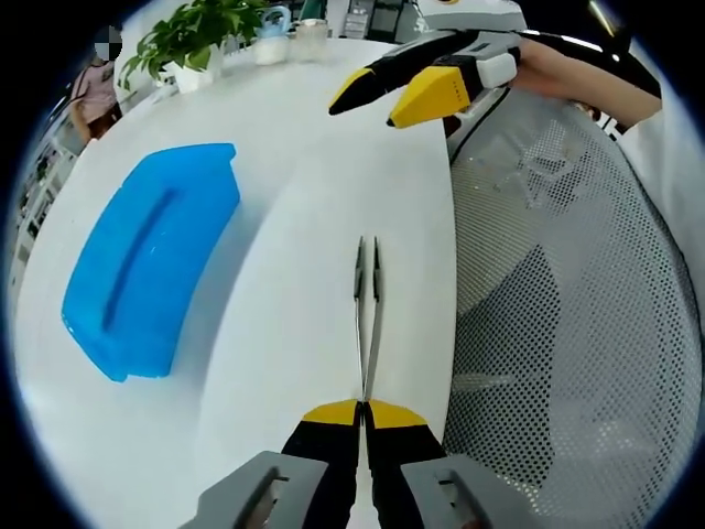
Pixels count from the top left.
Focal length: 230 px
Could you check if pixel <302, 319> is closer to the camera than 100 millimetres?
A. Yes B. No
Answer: B
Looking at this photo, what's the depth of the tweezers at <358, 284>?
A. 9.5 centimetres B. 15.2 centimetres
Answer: B
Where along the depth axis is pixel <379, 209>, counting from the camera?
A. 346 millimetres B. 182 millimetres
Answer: B
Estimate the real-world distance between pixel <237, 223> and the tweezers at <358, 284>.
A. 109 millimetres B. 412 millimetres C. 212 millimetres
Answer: A
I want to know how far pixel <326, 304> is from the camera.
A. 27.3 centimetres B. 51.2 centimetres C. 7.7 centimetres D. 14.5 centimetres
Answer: D
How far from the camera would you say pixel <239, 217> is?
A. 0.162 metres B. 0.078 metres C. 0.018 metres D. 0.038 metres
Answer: A
